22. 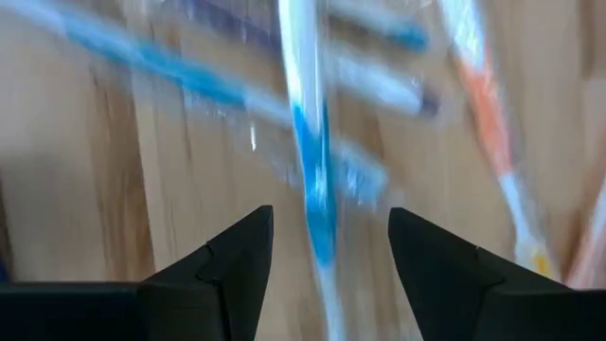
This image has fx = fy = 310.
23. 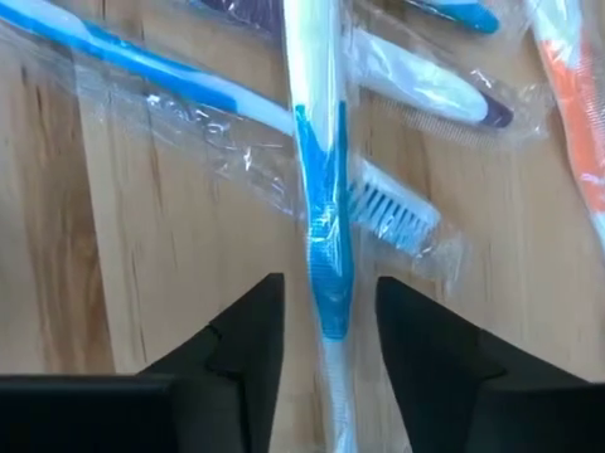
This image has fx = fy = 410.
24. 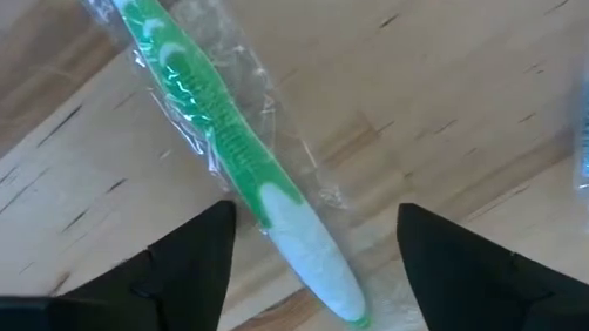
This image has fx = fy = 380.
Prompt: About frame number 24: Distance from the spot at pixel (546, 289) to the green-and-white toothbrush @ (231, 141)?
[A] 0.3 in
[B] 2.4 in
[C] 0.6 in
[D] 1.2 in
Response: [B] 2.4 in

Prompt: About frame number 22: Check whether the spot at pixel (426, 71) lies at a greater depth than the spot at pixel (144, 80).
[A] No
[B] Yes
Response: [B] Yes

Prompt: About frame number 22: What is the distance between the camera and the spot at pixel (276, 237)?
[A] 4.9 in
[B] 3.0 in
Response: [A] 4.9 in

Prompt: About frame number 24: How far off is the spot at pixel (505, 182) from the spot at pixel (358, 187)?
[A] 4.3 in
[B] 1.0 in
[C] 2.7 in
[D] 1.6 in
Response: [D] 1.6 in

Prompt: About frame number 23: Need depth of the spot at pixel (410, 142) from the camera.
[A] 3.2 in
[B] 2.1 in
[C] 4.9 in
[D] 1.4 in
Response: [C] 4.9 in

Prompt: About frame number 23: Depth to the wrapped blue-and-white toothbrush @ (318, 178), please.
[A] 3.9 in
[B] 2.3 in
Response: [A] 3.9 in

